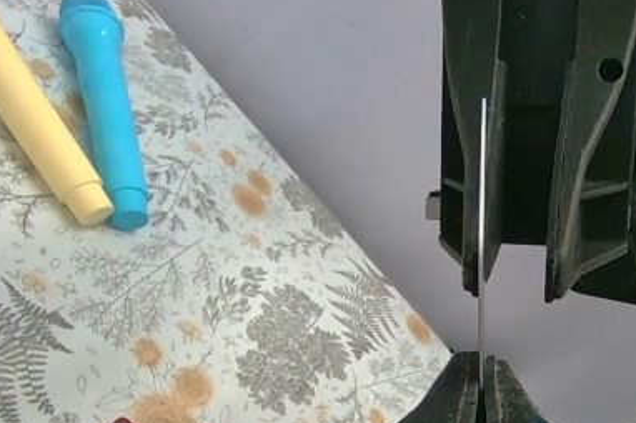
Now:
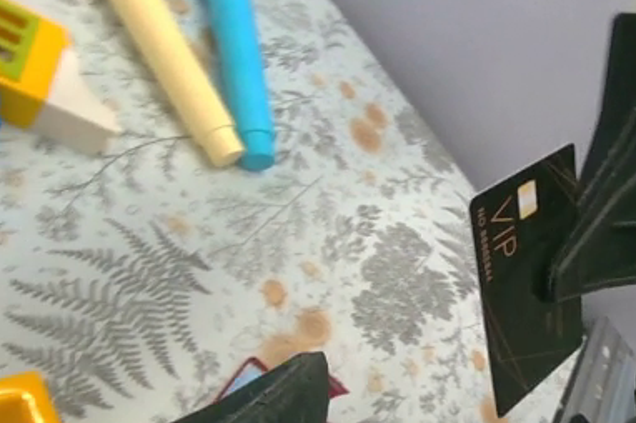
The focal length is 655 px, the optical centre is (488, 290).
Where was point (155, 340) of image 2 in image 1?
[3, 402]
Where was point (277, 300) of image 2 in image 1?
[151, 360]
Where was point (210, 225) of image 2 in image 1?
[74, 283]
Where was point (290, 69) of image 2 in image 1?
[167, 135]
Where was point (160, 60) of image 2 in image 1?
[18, 117]
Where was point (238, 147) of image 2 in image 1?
[106, 203]
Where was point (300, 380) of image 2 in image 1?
on the gripper
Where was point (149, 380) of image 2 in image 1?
out of view
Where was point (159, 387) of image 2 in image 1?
out of view
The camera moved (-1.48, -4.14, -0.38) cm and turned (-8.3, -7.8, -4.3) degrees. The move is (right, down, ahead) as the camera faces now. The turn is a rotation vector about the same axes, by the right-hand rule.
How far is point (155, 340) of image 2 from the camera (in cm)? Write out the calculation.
Match in image 1: (3, 402)
Lens distortion: too large to triangulate
Estimated depth ≈ 39.8 cm
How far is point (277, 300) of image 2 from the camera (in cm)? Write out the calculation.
Match in image 1: (151, 360)
Lens distortion: small
Corrected for the turn = (151, 360) rotated by (8.3, 7.8, 4.3) degrees = (257, 243)
Shift in y = 243 - 300 = -57 px
Pixels from centre = 243 - 290 = -47 px
Depth = (focal length * move down - pixels from centre * move ahead) / shift = (655 * (-4.14) - (-47) * (-0.38)) / (-57) = (-2711.7 - 17.86) / (-57) = -2729.56 / (-57) = 47.9 cm
